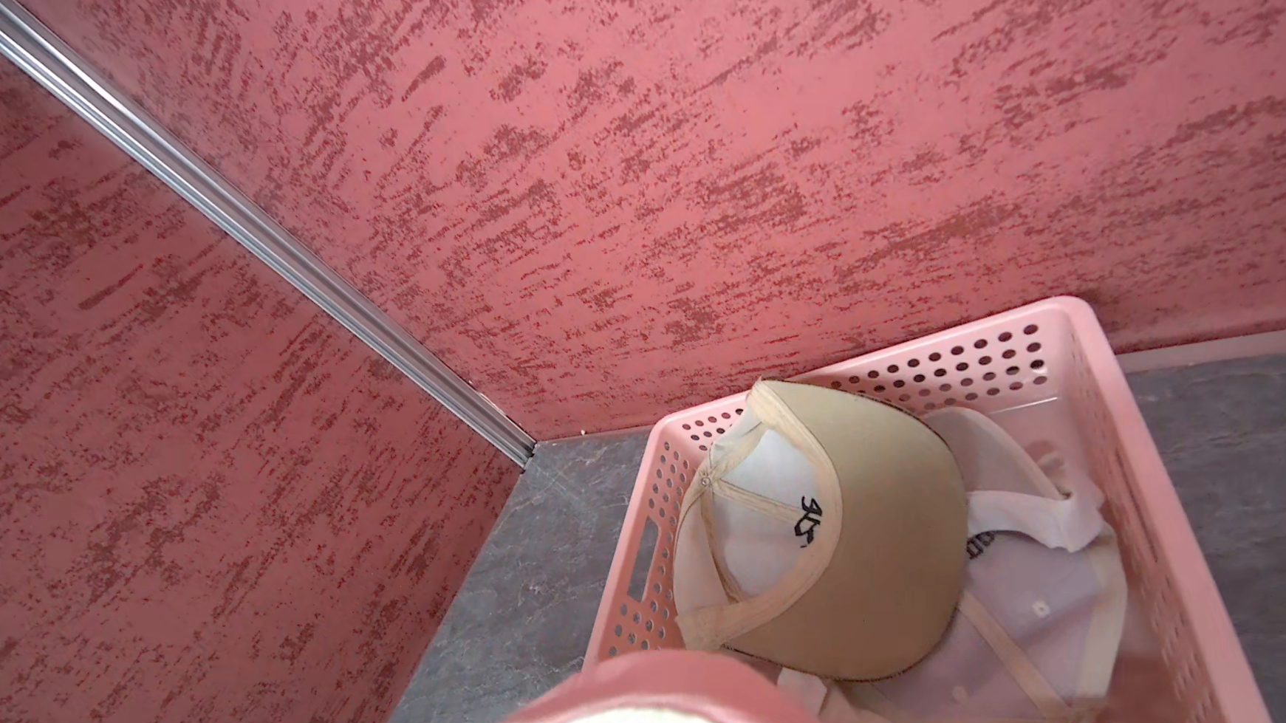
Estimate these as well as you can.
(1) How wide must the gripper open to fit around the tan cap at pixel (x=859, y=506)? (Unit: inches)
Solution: 8.8
